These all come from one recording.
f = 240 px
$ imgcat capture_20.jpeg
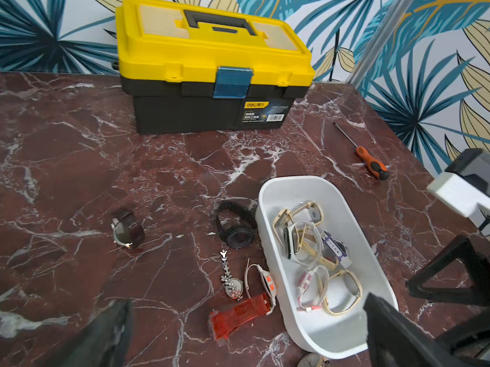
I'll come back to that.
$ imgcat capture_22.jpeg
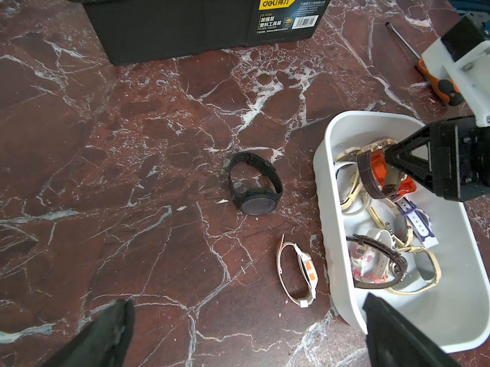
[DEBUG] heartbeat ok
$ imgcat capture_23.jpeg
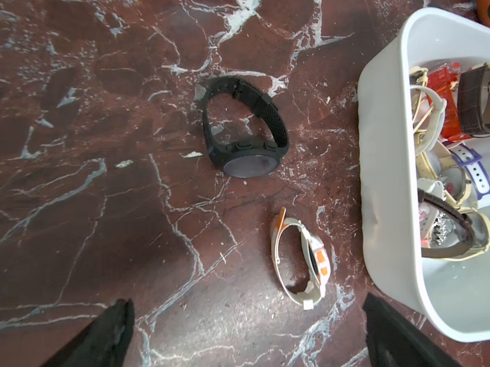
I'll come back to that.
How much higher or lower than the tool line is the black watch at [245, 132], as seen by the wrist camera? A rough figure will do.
Around 0.02 m up, I think.
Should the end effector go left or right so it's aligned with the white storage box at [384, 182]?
That's right.
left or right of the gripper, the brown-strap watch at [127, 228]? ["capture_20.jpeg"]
I'm going with left.
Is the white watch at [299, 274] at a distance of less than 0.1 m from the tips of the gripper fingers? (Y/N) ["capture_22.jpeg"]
N
